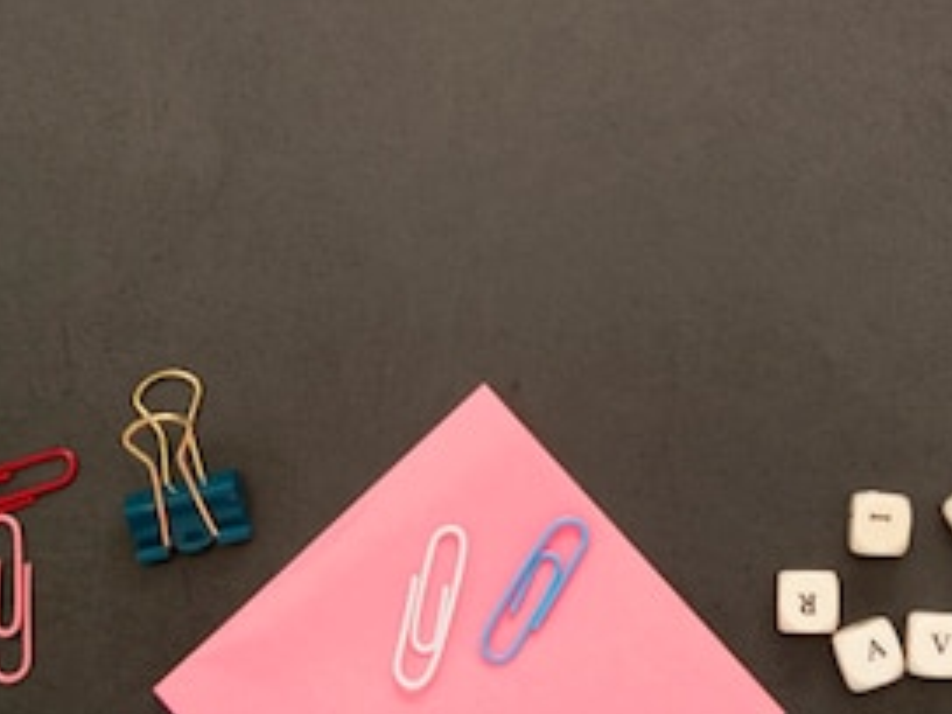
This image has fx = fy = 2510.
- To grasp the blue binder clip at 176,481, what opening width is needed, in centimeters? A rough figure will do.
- Around 2 cm.
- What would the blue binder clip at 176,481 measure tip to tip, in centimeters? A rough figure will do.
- Around 3 cm.
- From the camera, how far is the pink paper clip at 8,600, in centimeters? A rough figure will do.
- Around 44 cm.
